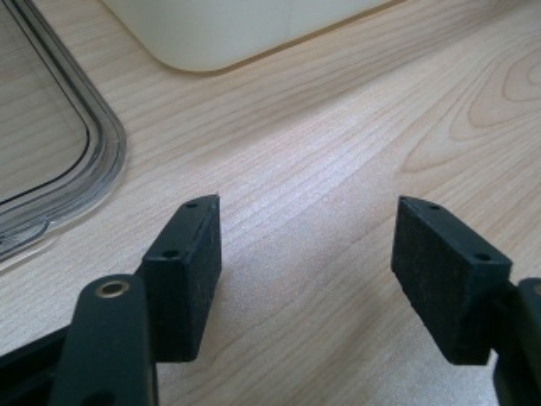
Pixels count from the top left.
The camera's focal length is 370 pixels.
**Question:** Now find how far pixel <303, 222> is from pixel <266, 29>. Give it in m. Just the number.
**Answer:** 0.089

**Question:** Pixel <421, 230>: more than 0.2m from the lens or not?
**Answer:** No.

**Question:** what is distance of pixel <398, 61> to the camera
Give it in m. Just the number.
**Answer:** 0.180

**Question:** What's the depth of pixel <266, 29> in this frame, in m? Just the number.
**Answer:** 0.159

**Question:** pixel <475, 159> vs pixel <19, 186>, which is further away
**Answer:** pixel <475, 159>

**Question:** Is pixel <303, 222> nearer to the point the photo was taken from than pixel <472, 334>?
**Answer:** No.

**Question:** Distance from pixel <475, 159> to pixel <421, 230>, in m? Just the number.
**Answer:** 0.084

